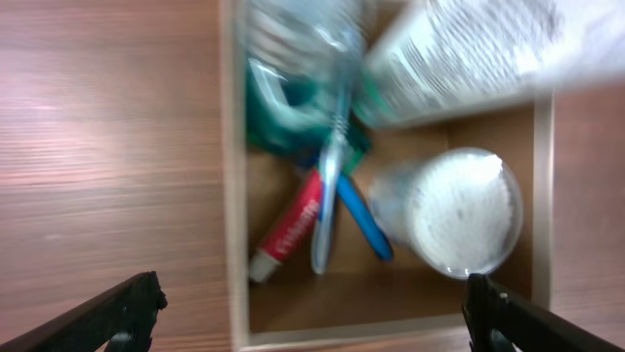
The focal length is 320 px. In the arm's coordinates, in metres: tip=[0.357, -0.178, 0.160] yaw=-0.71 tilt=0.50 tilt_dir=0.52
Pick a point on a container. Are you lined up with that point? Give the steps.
Container: at (445, 203)
Going straight down, the gripper lands at: (276, 222)
Offset right in the image ≈ 0.101 m
Offset up in the image ≈ 0.019 m
Image right, in the arm's axes = (cos(yaw), sin(yaw)) = (cos(-0.71), sin(-0.71)) = (0.758, -0.652)
Image up, in the arm's axes = (-sin(yaw), cos(yaw)) = (0.652, 0.758)
Move = offset right · image right + offset up · image up = 0.101 · (0.758, -0.652) + 0.019 · (0.652, 0.758) = (0.089, -0.051) m
Goal = tip + move = (0.357, -0.178) + (0.089, -0.051) = (0.446, -0.229) m
Distance to move = √(0.089² + (-0.051)²) = 0.103 m
Lined up (within 0.02 m)? 0.103 ≥ 0.02, so no
